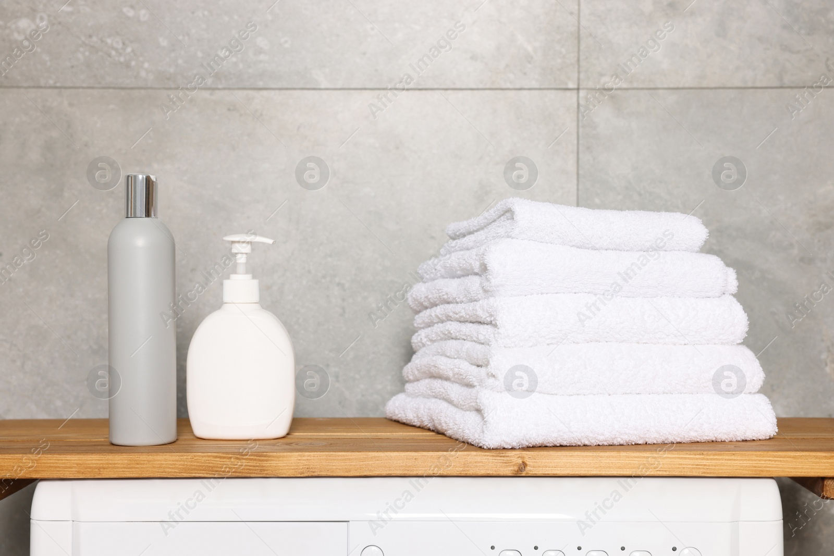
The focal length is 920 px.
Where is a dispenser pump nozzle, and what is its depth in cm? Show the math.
Location: (240, 276)
Edges: (238, 303), (246, 233)
Size in the image = sqrt((246 - 238)**2 + (303 - 233)**2) = 70 px
True size ~ 5.8 cm
Depth = focal length * true size / size in the image = 920 * 5.8 / 70 = 76.2 cm
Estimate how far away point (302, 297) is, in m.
0.937
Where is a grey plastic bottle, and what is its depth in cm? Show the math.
Location: (140, 322)
Edges: (140, 174), (143, 444)
Size in the image = sqrt((143 - 140)**2 + (444 - 174)**2) = 270 px
True size ~ 21.1 cm
Depth = focal length * true size / size in the image = 920 * 21.1 / 270 = 71.9 cm
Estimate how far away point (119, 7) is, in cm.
93.2
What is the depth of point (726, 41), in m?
0.956
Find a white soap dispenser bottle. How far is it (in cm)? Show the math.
Location: (241, 363)
Edges: (240, 439), (243, 233)
Size in the image = sqrt((243 - 240)**2 + (439 - 233)**2) = 206 px
True size ~ 16.6 cm
Depth = focal length * true size / size in the image = 920 * 16.6 / 206 = 74.1 cm
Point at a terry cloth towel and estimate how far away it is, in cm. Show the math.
Location: (586, 419)
Edges: (385, 412), (775, 419)
Size in the image = sqrt((775 - 385)**2 + (419 - 412)**2) = 390 px
True size ~ 30.2 cm
Depth = focal length * true size / size in the image = 920 * 30.2 / 390 = 71.2 cm
